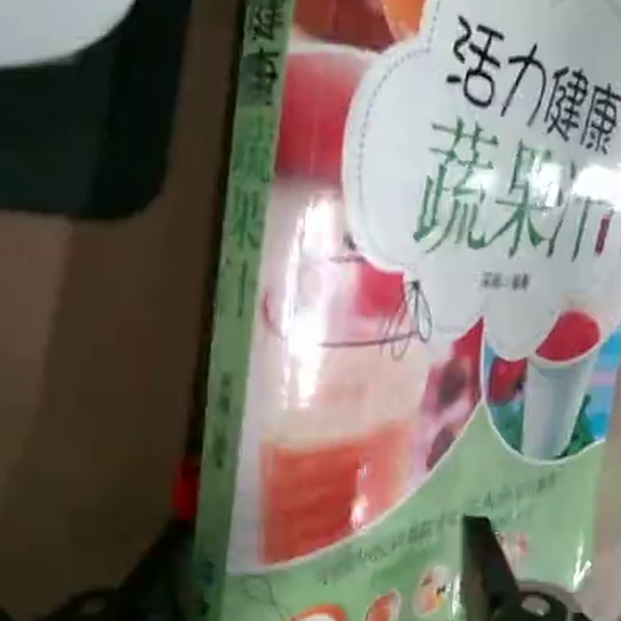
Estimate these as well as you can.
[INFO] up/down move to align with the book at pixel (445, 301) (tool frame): up: 6.0 cm
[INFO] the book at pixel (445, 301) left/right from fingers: right: 2.7 cm
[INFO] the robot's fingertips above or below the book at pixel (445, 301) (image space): below
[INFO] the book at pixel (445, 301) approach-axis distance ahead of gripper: 0.6 cm
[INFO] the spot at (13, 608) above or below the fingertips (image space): below
